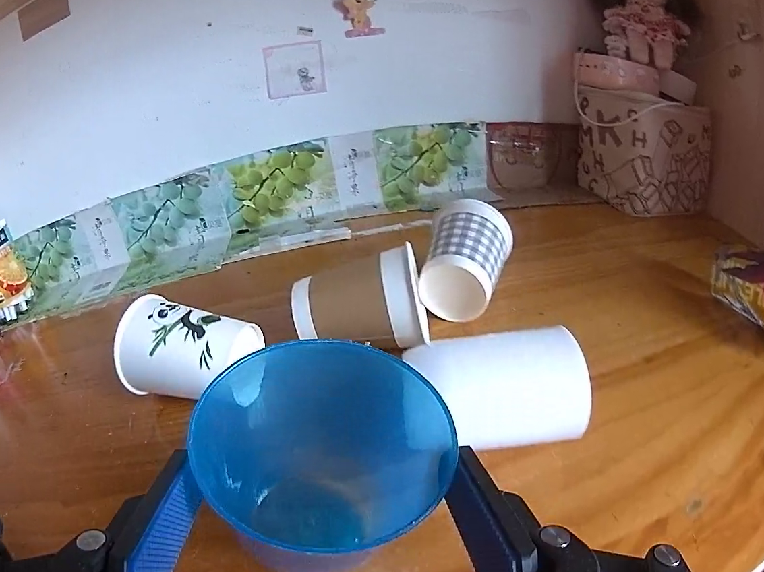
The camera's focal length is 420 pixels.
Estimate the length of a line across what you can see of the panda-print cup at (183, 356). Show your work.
Real span ≈ 5.9 cm
Edge pixels: (172, 397), (198, 309)
Apparent span = √((198 - 172)² + (397 - 309)²) = 92 px
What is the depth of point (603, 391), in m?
0.220
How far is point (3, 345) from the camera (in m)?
0.437
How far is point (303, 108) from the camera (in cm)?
46.1
